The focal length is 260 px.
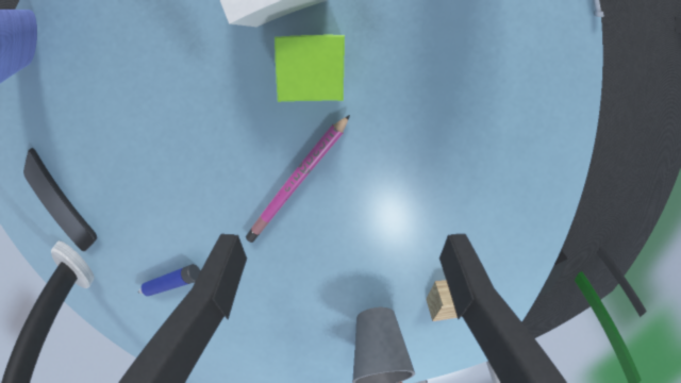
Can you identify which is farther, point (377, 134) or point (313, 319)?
point (313, 319)

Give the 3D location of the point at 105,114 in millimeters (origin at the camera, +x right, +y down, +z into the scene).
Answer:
(-185, -61, 134)

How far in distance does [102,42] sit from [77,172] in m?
0.141

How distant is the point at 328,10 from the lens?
116 mm

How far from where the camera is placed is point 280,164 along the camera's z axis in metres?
0.169

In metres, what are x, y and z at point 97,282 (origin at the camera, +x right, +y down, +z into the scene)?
(-0.401, 0.150, 0.265)

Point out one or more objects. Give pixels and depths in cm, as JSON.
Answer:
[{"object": "cup", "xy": [380, 349], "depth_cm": 22.4}, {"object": "marker", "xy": [170, 280], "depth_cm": 21.8}, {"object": "pen", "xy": [298, 177], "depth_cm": 16.5}, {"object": "phone", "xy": [57, 202], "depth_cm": 16.7}, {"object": "cube", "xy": [310, 67], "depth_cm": 10.6}, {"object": "block", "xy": [441, 302], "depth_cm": 23.1}]

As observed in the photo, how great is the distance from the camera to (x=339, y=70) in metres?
0.108

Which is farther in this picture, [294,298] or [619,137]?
[619,137]

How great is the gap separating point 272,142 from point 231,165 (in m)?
0.036

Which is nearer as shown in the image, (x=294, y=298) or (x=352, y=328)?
(x=294, y=298)

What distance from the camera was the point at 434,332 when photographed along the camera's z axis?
0.334 m

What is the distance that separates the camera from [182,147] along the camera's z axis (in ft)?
0.514

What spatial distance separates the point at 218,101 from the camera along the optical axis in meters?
0.142

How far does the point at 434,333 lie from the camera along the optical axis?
1.104 feet

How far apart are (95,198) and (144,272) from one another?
0.370ft

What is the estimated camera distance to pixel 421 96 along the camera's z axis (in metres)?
0.146

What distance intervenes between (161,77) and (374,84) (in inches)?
5.47
